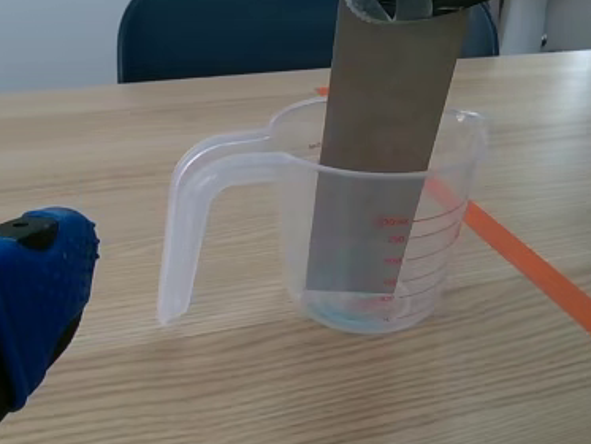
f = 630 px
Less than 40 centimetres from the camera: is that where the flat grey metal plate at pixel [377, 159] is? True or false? true
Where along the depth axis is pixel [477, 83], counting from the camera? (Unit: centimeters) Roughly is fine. 65
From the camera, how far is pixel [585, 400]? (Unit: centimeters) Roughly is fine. 25
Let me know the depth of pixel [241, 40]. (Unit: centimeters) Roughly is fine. 73
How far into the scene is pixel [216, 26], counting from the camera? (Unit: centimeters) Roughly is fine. 72
